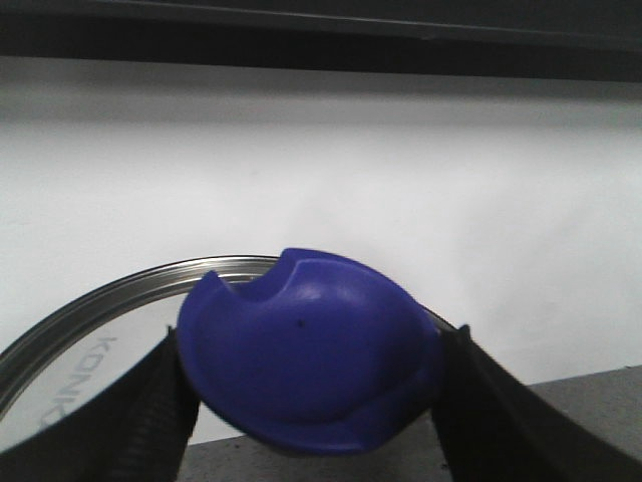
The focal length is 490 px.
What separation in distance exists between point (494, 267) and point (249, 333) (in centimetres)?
31.4

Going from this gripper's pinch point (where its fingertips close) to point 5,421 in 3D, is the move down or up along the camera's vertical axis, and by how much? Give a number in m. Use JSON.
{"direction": "down", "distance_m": 0.024}

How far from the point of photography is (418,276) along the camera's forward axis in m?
0.37

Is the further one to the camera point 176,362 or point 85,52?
point 85,52

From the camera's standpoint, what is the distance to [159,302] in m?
0.18

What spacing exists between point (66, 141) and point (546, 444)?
259 millimetres

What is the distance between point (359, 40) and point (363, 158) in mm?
112

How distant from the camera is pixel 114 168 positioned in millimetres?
271

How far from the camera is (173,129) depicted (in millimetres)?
271

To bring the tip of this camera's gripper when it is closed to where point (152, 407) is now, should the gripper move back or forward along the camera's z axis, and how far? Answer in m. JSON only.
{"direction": "back", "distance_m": 0.036}

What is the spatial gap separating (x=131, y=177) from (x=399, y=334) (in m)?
0.20

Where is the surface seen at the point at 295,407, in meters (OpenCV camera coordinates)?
(-0.006, 0.041, 0.108)

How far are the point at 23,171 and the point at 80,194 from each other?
29 millimetres

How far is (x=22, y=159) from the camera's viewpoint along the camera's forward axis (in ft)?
0.84

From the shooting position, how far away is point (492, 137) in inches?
13.27

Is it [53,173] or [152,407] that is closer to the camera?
[152,407]

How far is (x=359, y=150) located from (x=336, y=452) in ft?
0.78

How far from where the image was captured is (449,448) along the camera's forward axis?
0.10m

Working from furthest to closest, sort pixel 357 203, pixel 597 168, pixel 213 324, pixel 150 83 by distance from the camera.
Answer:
pixel 597 168 > pixel 357 203 > pixel 150 83 > pixel 213 324

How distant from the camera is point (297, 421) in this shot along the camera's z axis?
0.343ft

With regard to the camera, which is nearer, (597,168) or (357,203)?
(357,203)

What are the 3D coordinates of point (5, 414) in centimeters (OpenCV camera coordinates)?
(-9.0, 5.5, 14.2)

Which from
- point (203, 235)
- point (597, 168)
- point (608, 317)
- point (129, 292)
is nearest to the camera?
point (129, 292)

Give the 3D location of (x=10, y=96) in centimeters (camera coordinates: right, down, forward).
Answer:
(-15.1, -6.0, 24.2)

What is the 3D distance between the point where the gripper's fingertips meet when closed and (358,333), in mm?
15

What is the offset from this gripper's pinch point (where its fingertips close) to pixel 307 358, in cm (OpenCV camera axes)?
(-0.3, 0.0, 0.3)

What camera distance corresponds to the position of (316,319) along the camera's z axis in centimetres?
12.8
